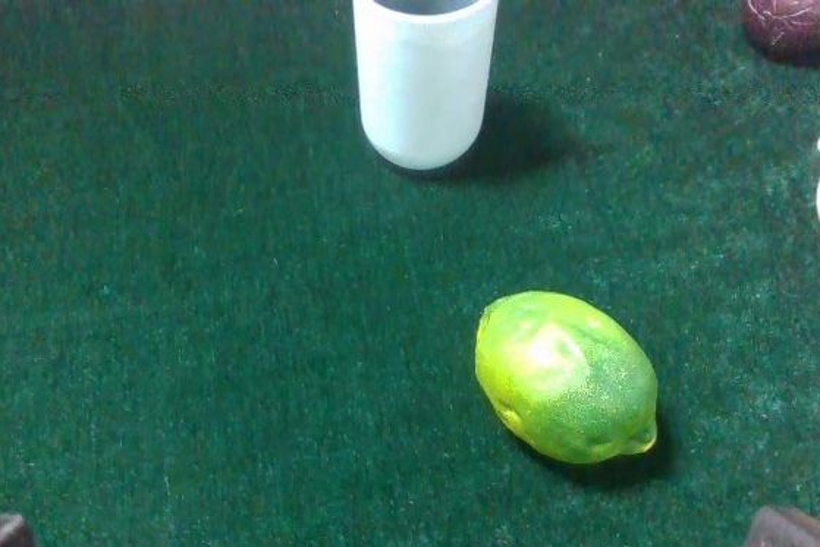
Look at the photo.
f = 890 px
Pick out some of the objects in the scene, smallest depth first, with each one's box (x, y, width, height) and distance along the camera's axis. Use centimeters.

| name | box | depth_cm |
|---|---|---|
| green lime | [475, 290, 182, 173] | 35.4 |
| white cup | [354, 0, 143, 170] | 42.8 |
| dark purple object | [741, 0, 79, 63] | 52.4 |

